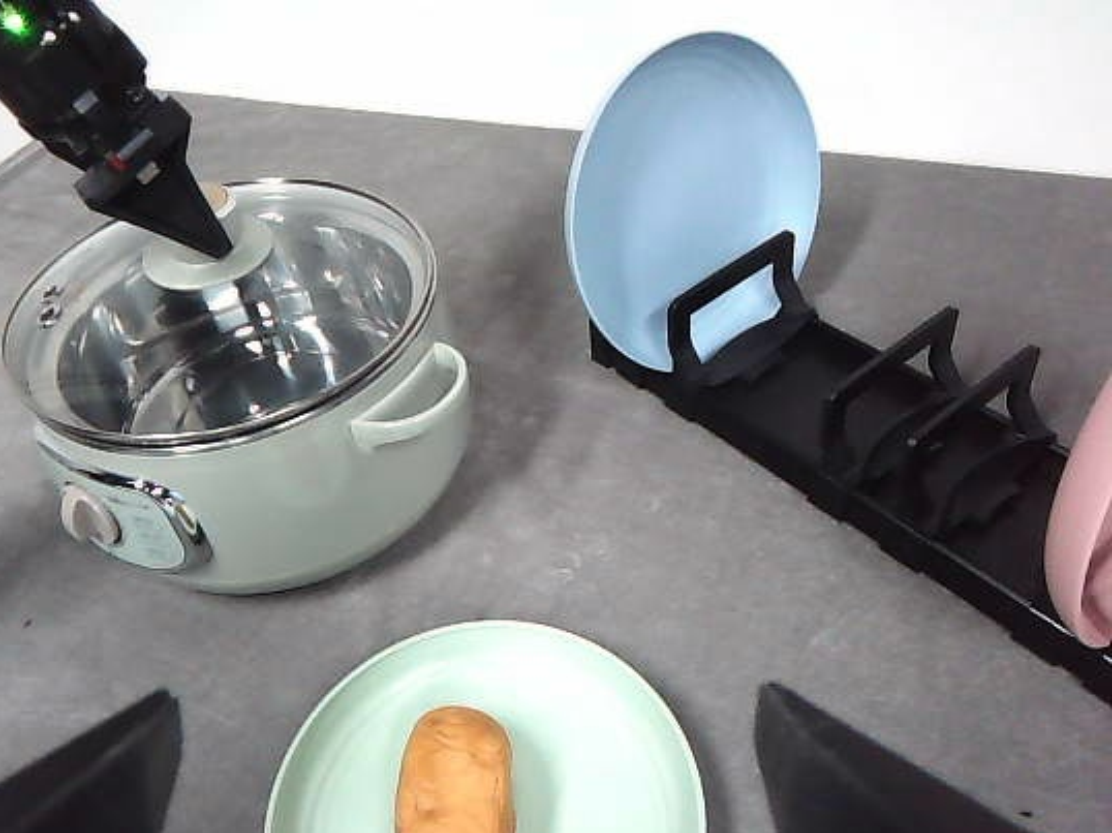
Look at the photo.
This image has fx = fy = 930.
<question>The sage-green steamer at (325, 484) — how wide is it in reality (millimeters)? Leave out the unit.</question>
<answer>210</answer>
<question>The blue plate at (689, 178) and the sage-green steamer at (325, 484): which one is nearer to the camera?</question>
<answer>sage-green steamer</answer>
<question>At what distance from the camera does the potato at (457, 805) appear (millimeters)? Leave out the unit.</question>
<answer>397</answer>
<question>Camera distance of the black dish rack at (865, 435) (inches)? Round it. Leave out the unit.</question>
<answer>22</answer>
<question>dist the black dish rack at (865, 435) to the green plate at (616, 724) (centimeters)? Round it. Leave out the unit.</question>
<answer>24</answer>
